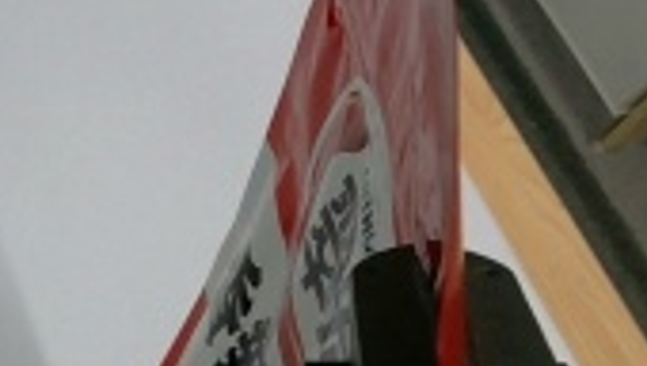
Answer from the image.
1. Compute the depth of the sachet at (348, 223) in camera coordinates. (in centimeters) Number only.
14.5
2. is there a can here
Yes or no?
No.
